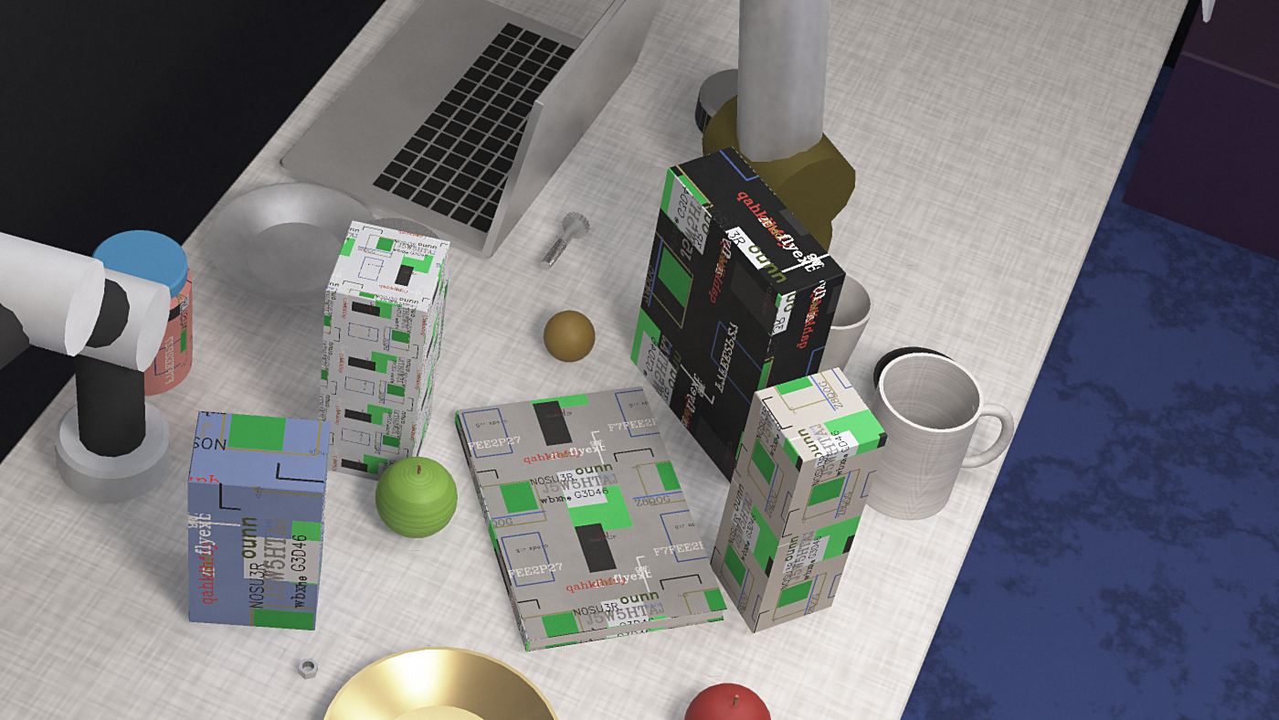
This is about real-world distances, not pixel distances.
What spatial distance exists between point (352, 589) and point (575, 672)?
0.585ft

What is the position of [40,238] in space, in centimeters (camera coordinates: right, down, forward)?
(-59.0, -11.9, 227.1)

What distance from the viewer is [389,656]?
1.653 m

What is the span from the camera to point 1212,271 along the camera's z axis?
3.501m

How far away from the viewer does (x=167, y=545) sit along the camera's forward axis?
1.722 meters

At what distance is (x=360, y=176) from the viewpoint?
200.3 cm

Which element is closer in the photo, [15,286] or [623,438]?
[15,286]

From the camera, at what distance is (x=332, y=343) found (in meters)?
1.686

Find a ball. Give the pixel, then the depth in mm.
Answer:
(569, 336), 1874 mm

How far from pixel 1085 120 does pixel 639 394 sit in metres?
0.605

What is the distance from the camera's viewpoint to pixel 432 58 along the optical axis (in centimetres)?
212.4

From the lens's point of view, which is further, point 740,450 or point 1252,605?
point 1252,605

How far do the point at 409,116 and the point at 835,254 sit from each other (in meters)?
0.400

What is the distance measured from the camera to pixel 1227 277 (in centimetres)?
349.7

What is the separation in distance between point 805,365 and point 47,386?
3.251 ft

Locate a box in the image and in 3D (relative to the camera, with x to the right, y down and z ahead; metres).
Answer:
(796, 498), at (0.110, 0.098, 1.625)

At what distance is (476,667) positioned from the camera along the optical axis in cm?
166.2

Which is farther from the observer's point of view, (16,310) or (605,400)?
(605,400)

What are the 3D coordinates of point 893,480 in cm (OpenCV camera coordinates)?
(19.9, 9.4, 180.9)
